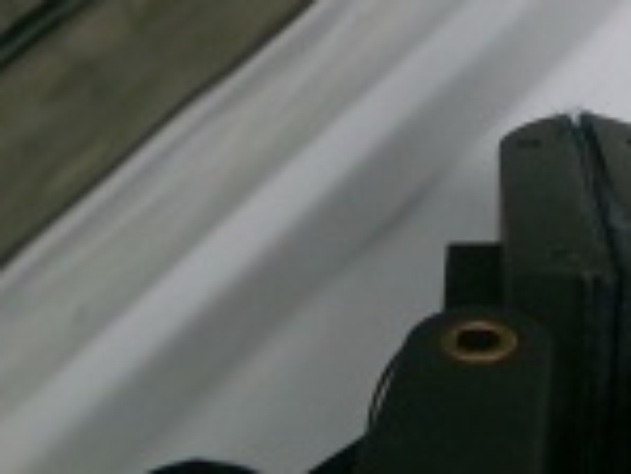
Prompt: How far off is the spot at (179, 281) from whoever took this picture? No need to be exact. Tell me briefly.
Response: 0.12 m, roughly.

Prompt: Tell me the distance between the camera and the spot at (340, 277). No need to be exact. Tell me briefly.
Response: Around 0.12 m.

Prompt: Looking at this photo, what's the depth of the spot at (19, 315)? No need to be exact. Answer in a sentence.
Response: Its depth is about 0.12 m.

